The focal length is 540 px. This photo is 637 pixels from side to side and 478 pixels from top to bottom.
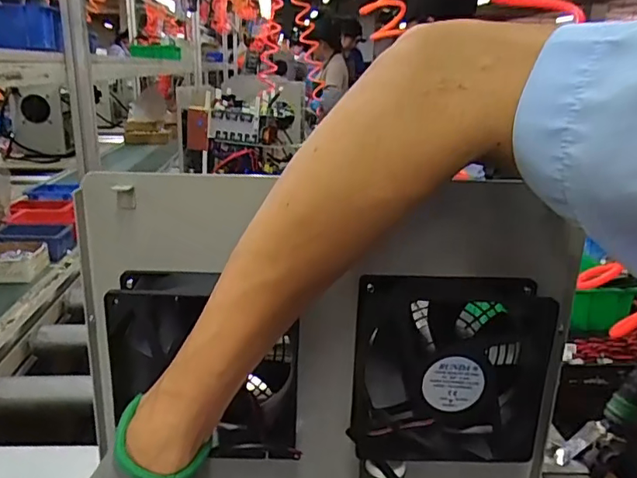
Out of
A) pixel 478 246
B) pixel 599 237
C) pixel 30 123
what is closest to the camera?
pixel 599 237

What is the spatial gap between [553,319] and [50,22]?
3.379 ft

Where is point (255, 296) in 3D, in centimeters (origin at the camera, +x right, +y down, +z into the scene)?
(-3.1, 2.9, 26.9)

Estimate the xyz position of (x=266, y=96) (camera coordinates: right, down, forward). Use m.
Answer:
(-0.158, -0.432, 1.643)

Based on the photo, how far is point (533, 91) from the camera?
24.4 cm

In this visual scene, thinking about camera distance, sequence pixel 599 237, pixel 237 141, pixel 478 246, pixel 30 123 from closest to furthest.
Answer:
pixel 599 237 → pixel 478 246 → pixel 237 141 → pixel 30 123

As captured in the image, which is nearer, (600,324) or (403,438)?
(403,438)

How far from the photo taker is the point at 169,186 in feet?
1.13

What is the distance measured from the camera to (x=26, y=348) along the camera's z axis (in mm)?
803

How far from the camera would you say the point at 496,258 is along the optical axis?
1.192 ft

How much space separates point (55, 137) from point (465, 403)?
2.06 meters

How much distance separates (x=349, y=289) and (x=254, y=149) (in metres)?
1.31

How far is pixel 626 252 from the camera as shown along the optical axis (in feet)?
0.80

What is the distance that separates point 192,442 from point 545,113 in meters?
0.23

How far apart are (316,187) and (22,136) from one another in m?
2.09

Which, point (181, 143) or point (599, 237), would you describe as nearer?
point (599, 237)

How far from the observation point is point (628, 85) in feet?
0.72

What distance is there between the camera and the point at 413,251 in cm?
36.3

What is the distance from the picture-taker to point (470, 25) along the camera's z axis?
0.28 metres

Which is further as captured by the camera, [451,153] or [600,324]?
[600,324]

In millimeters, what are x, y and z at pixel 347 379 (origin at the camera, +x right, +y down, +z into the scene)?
(22, 108, 420)

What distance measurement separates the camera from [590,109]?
0.752ft

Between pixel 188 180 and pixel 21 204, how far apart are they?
42.85 inches
